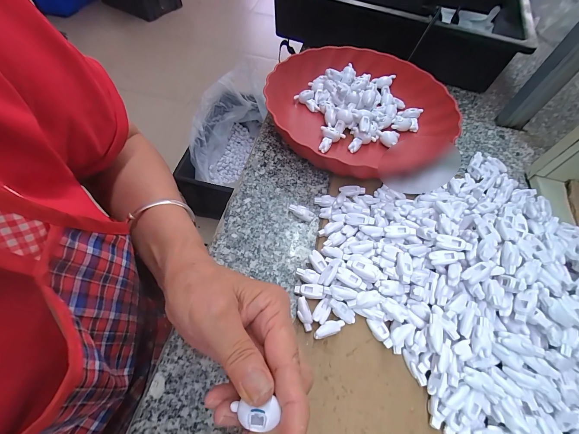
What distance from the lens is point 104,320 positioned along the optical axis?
0.18m

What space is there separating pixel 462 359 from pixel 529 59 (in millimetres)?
714

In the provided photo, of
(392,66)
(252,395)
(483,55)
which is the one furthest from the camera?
(483,55)

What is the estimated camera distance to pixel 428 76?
0.40 metres

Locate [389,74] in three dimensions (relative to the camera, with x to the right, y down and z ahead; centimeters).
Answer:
(15.3, -21.8, 42.3)

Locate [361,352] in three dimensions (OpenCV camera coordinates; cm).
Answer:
(6.3, 11.8, 23.8)

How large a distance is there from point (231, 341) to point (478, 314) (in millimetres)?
198

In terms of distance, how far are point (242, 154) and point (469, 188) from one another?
1.12 meters

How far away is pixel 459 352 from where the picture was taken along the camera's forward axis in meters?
0.21

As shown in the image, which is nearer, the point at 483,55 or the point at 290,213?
the point at 290,213

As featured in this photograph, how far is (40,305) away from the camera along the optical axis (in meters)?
0.15

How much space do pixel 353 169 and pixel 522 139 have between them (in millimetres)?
313

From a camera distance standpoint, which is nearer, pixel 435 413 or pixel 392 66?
pixel 435 413

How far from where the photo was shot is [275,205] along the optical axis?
316 mm

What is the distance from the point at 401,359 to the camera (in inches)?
9.34

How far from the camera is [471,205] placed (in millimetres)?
292

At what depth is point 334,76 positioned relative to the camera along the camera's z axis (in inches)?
15.66

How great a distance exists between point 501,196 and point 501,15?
0.56m

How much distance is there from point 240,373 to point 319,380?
99mm

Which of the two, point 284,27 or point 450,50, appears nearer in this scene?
point 450,50

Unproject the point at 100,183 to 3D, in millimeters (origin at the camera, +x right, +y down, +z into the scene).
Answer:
(-186, -33, 270)

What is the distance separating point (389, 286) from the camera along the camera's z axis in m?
0.24

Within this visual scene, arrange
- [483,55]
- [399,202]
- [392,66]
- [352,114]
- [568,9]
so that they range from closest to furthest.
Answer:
1. [399,202]
2. [352,114]
3. [392,66]
4. [483,55]
5. [568,9]
